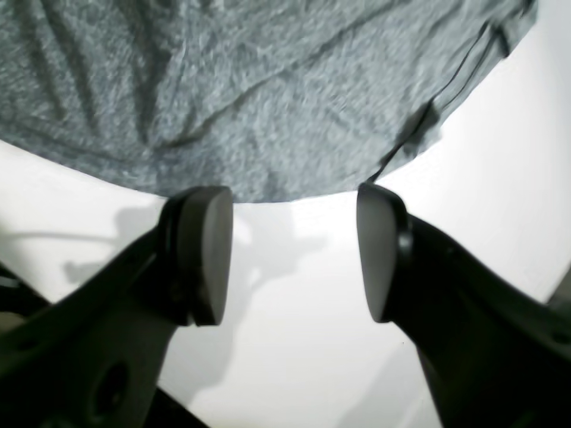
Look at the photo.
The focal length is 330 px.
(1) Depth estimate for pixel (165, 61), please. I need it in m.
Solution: About 0.210 m
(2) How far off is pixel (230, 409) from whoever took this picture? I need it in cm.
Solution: About 28.7 cm
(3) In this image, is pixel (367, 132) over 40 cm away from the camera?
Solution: No
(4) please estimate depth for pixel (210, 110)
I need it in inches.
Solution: About 9.0 in
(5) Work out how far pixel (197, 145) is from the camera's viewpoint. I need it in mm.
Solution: About 228 mm
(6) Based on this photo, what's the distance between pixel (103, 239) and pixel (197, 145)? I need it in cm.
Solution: About 8.9 cm
